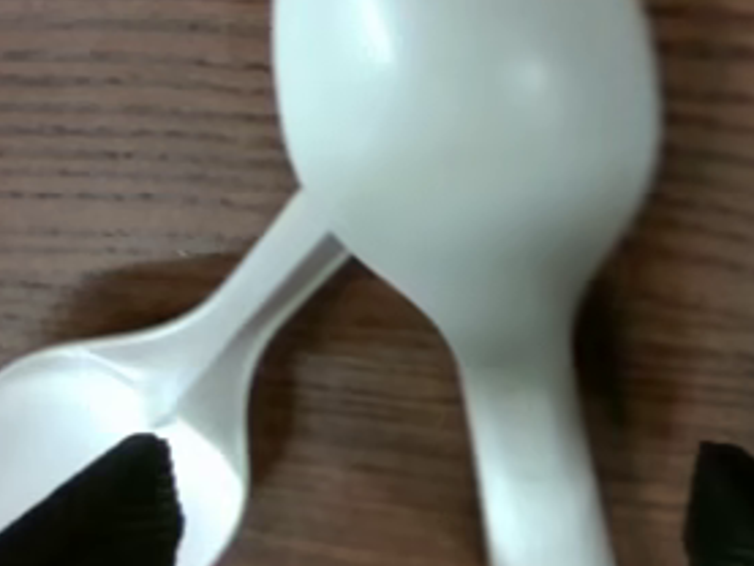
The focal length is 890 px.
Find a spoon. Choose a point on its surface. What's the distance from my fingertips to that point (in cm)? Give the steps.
Where the fingertips would meet: pixel (428, 481), depth ≈ 9.5 cm
Spoon: pixel (466, 55), depth ≈ 7.3 cm
Forward = object depth - fingertip depth = 7.3 - 9.5 = -2.2 cm
Right of the fingertips ≈ 0.3 cm
Down from the fingertips ≈ -4.3 cm
Distance = √(forward² + right² + down²) = √((-2.2)² + 0.3² + (-4.3)²) = 4.8 cm
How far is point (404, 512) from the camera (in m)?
0.116
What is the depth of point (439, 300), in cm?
8.7
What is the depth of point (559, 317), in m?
0.092
